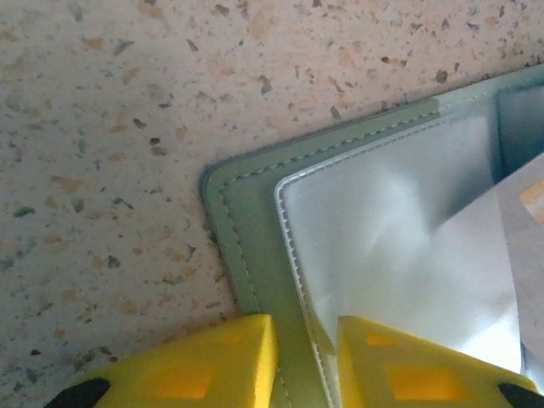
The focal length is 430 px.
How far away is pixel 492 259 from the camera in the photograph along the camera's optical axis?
0.351 feet

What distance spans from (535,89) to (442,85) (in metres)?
0.025

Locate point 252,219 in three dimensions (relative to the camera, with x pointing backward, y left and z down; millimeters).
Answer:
(-88, 4, 3)

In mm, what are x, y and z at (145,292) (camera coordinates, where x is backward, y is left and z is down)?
(-85, 24, 17)

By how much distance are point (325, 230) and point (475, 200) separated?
4.1 centimetres

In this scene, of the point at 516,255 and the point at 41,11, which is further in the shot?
the point at 516,255

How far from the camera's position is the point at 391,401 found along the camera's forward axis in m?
0.059

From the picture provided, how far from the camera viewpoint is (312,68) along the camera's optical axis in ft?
0.287

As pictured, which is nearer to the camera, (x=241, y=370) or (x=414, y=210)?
(x=241, y=370)

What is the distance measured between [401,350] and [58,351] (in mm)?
62

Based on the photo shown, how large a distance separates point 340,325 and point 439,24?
0.238 feet

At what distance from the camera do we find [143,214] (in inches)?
3.21

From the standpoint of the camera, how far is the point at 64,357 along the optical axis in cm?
8.2

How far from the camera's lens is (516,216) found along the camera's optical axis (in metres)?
0.102

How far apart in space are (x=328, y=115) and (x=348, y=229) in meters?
0.026

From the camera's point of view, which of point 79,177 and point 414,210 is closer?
point 79,177

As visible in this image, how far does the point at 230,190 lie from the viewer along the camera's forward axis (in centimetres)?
8.6

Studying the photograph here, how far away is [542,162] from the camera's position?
9.6cm

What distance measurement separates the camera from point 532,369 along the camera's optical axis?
0.119m

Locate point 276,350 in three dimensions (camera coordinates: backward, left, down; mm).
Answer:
(-96, -1, 32)

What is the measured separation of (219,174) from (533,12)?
9.5cm
